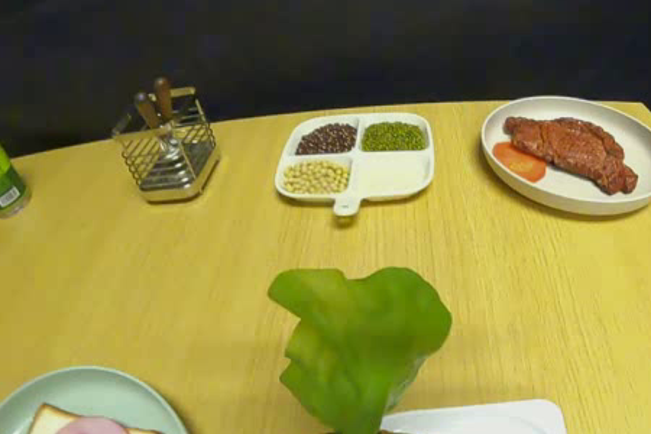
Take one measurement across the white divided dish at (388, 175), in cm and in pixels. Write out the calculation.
Actual size ≈ 16.6 cm
Edges: (278, 164), (433, 164)
Apparent size = 433 - 278 = 155 px
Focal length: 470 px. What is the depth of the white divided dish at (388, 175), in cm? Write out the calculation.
Depth = focal length · actual size / apparent size = 470 · 16.6 / 155 = 50.3 cm
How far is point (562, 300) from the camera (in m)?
0.34
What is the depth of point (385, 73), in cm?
62.9
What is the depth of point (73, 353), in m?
0.35
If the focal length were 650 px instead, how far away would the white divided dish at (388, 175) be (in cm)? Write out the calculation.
Depth = focal length · actual size / apparent size = 650 · 16.6 / 155 = 69.6 cm
